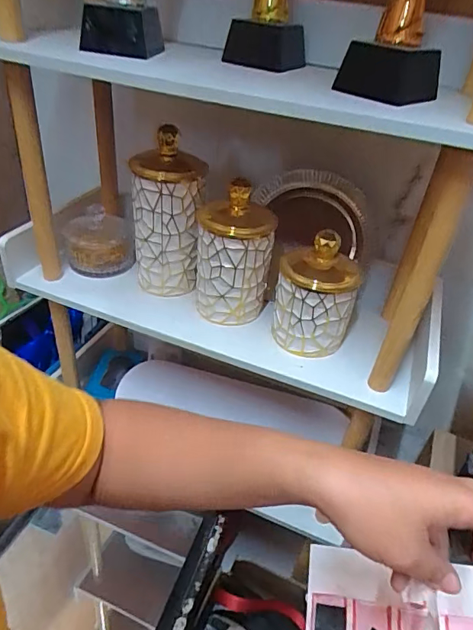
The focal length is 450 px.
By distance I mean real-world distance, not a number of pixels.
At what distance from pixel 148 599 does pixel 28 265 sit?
859 mm

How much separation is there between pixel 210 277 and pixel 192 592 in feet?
1.762

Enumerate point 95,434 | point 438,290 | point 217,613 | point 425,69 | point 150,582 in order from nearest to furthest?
point 95,434 → point 425,69 → point 438,290 → point 217,613 → point 150,582

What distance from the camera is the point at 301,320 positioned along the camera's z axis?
57.1cm

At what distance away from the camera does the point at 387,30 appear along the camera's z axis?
1.430 ft

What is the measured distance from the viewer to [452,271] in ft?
2.513

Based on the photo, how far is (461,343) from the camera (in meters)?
0.818

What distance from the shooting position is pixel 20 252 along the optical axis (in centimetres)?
68.2

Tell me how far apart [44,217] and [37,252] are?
0.183 feet

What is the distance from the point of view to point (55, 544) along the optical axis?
172.8 cm

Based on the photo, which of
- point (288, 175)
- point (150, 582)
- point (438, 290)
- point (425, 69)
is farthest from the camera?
point (150, 582)

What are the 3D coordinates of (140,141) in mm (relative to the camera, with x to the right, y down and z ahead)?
(-155, -281, 734)

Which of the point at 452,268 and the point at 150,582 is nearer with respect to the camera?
the point at 452,268

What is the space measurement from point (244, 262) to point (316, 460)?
34.2 centimetres

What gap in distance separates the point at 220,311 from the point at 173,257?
0.351 feet

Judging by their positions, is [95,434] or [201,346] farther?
[201,346]

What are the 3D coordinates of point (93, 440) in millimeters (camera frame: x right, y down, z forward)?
(-108, 94, 341)

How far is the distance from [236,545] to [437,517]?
78.4cm

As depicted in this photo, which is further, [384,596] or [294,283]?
[294,283]

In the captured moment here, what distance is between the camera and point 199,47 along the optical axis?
694mm

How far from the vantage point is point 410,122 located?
0.381m

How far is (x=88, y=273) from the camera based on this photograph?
0.714 m

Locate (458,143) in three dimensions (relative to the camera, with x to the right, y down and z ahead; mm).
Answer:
(183, -142, 374)
